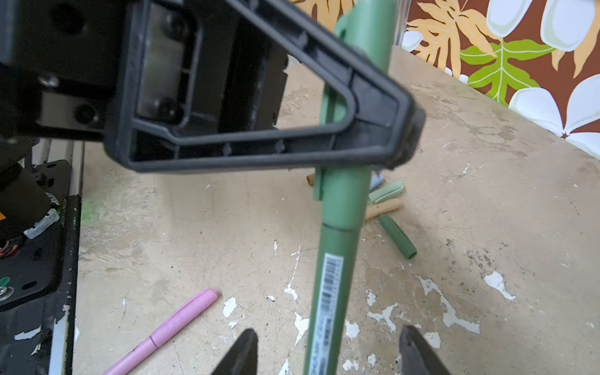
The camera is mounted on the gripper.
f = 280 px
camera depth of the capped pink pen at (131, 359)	10 in
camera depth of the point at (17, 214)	12 in
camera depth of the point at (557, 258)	11 in
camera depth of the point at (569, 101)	18 in
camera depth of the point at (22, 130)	3 in
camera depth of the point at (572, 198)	14 in
